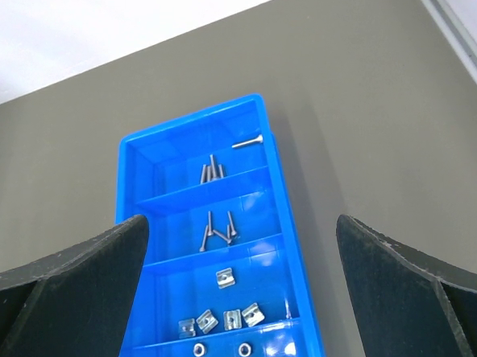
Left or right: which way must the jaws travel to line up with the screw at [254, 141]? right
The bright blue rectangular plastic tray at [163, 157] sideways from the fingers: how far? 0.122 meters left
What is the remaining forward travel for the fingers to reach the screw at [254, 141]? 0.248 meters
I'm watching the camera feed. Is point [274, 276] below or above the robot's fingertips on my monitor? below
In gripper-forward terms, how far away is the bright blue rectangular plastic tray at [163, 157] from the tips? 0.240 meters
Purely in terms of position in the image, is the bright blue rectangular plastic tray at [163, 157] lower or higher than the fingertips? higher
